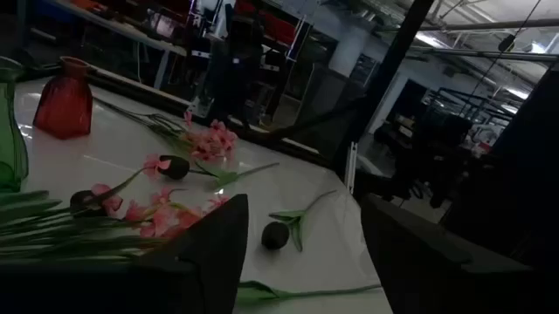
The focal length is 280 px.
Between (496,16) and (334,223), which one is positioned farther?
(496,16)

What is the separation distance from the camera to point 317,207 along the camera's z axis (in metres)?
0.558

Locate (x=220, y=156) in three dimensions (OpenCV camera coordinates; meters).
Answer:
(-0.122, -0.006, 0.567)

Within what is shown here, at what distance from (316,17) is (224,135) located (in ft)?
13.646

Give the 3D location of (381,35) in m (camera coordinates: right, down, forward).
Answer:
(1.500, -1.871, 4.225)

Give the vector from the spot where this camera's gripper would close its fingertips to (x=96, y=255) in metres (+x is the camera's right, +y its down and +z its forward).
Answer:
(-0.180, 0.070, 0.148)

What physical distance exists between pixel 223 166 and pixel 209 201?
0.429 feet

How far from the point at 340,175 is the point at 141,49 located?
11.156ft

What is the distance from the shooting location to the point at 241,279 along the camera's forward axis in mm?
310

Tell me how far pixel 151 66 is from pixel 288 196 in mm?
3493

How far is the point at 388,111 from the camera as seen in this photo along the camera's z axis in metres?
4.101

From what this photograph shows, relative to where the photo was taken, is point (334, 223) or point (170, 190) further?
point (334, 223)

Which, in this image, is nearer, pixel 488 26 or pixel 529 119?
pixel 529 119

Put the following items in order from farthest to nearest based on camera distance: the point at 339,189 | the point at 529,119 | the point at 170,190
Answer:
the point at 529,119, the point at 339,189, the point at 170,190

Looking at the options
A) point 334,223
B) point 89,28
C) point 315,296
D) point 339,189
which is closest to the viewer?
point 315,296

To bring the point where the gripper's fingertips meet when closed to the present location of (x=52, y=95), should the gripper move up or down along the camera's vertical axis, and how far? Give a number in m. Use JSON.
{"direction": "up", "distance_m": 0.110}

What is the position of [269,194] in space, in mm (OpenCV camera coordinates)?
(-22, 64, 515)

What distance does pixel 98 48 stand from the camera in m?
3.327

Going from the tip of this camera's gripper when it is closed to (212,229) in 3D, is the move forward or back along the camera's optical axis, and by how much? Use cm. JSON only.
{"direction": "back", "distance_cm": 3.6}

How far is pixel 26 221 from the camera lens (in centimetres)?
26.0

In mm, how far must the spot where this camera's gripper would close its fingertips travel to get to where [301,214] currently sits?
400

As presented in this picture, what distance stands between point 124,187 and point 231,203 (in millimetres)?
326

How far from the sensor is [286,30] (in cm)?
366.3

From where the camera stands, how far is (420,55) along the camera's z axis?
402.5 cm

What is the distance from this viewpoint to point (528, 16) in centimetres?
319.9

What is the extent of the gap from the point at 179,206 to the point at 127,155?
0.571 feet

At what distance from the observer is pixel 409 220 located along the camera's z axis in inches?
3.23
